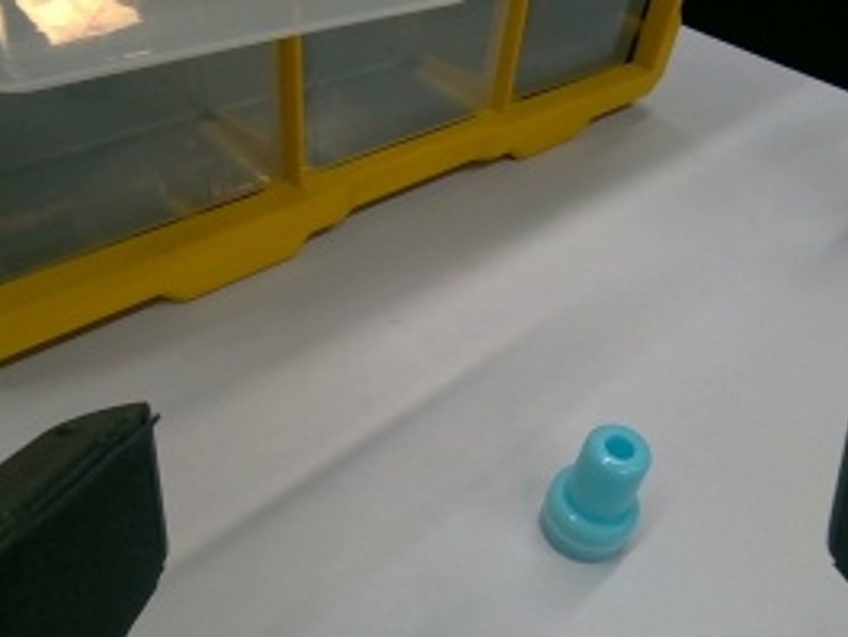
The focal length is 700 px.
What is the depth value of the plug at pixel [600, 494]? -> 18.4 centimeters, roughly.
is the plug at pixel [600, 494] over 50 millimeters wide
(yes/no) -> no
